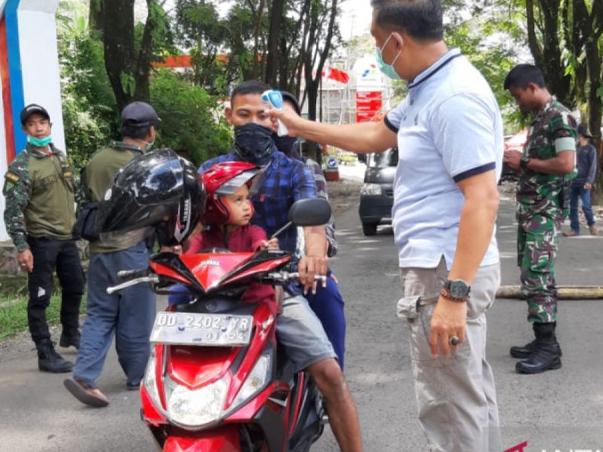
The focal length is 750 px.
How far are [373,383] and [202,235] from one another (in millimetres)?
2256

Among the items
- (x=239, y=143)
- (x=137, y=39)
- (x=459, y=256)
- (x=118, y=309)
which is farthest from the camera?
(x=137, y=39)

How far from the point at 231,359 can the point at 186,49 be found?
25.1 m

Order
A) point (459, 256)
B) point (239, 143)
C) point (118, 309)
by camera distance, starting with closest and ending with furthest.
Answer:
point (459, 256)
point (239, 143)
point (118, 309)

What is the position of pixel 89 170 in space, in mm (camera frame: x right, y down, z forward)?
(-1480, -389, 5266)

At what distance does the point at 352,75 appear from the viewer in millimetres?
64398

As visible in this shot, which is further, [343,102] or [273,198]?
[343,102]

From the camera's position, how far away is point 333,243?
3634 mm

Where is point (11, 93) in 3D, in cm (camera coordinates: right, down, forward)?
(-325, -149, 848)

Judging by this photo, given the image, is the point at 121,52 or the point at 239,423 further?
the point at 121,52

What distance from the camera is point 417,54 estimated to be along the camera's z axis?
105 inches

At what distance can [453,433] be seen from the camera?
2685 mm

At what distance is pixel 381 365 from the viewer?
5444mm

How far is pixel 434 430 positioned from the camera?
2.74m

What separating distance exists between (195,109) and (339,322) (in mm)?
15111

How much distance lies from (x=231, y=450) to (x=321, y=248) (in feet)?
2.98

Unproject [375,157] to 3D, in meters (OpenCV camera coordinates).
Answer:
(1.38, -1.28, 13.95)

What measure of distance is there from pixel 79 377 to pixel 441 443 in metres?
2.74

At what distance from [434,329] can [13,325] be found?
17.4 ft

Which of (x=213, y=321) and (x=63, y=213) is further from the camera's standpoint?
(x=63, y=213)

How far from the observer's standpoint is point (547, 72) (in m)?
19.9

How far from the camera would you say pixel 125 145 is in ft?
17.1

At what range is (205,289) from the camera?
269cm
